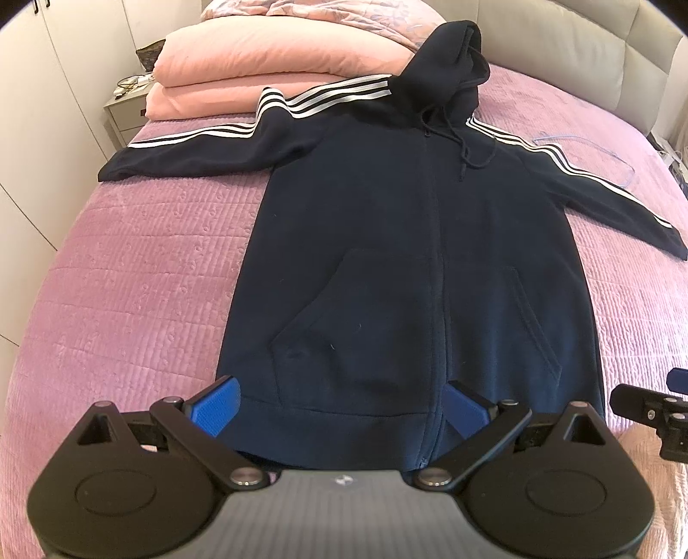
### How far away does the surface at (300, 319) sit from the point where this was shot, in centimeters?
37.7 cm

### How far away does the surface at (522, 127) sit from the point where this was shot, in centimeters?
63.4 cm

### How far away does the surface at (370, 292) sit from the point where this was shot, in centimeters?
39.5 cm

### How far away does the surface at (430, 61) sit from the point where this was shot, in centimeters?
54.4 cm

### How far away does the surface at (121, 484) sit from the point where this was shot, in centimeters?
5.0 cm

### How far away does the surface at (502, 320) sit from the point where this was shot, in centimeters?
37.7 cm

